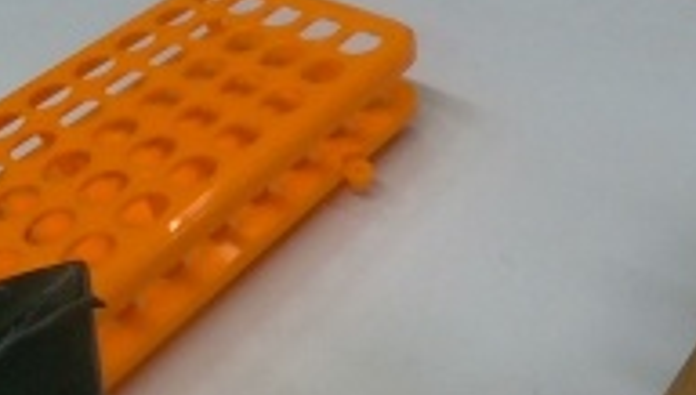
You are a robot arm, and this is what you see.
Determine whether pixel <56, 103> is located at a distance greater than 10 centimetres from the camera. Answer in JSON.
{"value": true}
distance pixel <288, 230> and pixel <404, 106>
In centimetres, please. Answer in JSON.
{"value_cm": 7.1}
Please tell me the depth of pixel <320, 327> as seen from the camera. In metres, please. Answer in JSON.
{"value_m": 0.279}
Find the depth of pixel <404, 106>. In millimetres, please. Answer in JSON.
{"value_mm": 333}
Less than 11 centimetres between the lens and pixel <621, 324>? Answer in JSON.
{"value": false}
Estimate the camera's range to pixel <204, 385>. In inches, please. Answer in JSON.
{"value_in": 10.6}
